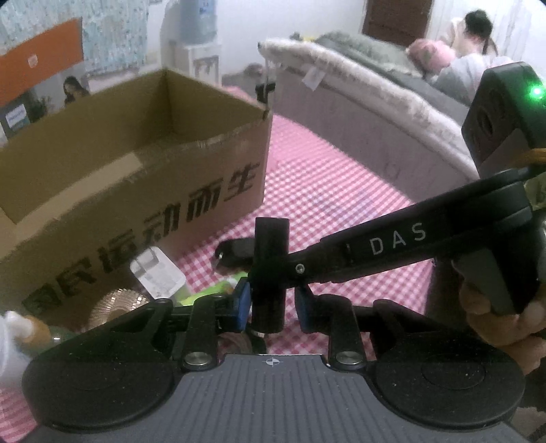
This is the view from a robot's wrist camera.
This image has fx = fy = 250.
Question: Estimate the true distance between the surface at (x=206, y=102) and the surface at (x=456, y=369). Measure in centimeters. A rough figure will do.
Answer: roughly 29 cm

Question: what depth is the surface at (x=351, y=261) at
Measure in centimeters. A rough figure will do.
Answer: Approximately 9 cm.

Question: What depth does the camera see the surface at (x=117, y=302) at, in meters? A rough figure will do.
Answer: 0.14 m.

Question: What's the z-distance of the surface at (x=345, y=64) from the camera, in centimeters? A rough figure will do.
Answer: Roughly 47 cm.

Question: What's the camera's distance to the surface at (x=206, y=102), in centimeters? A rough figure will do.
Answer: I'd say 25 cm.

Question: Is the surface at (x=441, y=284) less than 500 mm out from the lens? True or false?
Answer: True

